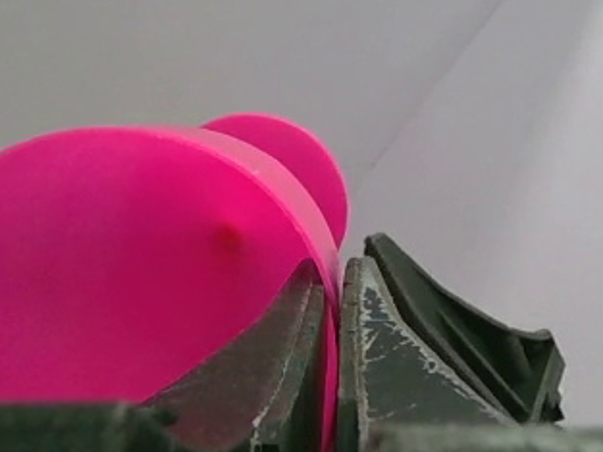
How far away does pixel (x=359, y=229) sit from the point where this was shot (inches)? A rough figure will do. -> Maybe 40 in.
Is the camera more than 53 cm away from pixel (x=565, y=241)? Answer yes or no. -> Yes.
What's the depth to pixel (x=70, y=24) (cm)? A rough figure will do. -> It's roughly 68 cm from the lens.
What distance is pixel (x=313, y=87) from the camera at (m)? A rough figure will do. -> Roughly 0.89 m from the viewpoint.
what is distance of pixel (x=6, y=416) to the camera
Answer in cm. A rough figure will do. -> It's 4 cm away.
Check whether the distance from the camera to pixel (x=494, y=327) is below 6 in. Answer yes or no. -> No.
